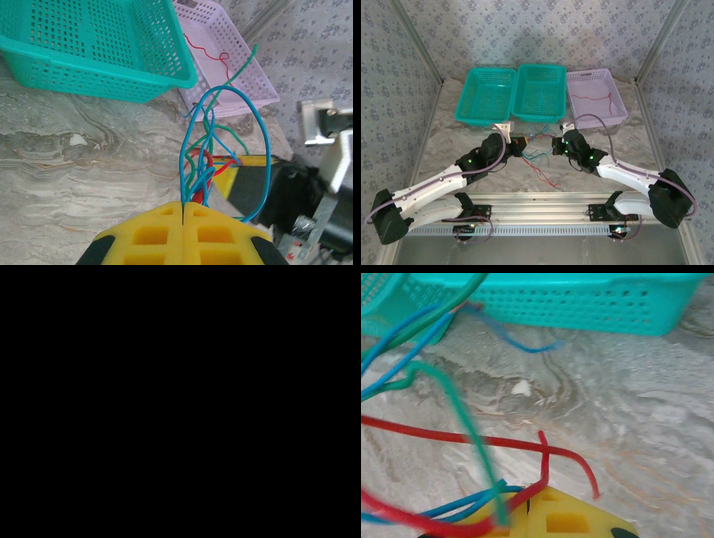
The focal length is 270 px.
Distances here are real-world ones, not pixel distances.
Distance between pixel [424, 496] and pixel [471, 510] please
Round it. Best guess: 21 cm.
Compute the depth of pixel [596, 306] in camera coordinates. Round it. Estimated at 21 cm.
What is the Euclidean distance between pixel [465, 347] and pixel [630, 326]? Round it. Roughly 19 cm.
